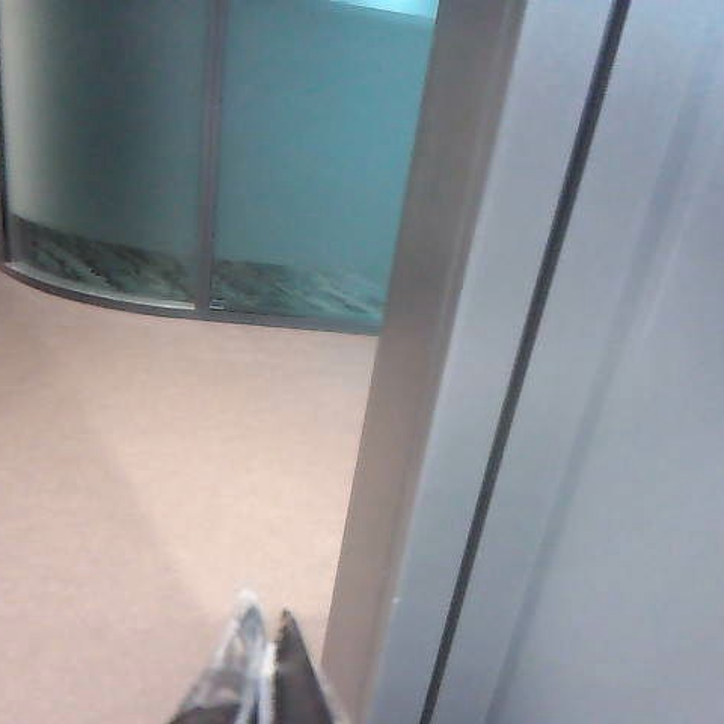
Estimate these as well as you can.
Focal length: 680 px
- the grey metal frame post at (417, 500) lateral position vs fingertips (inches; count right as positive): +1.5
